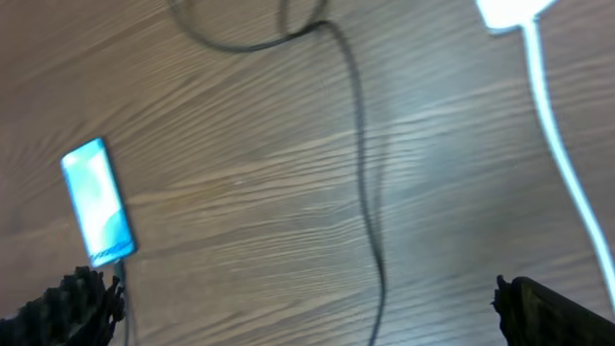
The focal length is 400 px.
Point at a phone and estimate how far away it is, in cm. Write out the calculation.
Location: (85, 165)
Endpoints: (80, 146), (114, 259)
Apparent span = √((114 - 80)² + (259 - 146)²) = 118 px
Real span ≈ 15.6 cm
Distance = focal length × real span / apparent span = 400 × 15.6 / 118 = 52.9 cm
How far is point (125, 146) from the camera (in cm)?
50.5
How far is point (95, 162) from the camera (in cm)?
51.0
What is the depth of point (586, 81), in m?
0.345
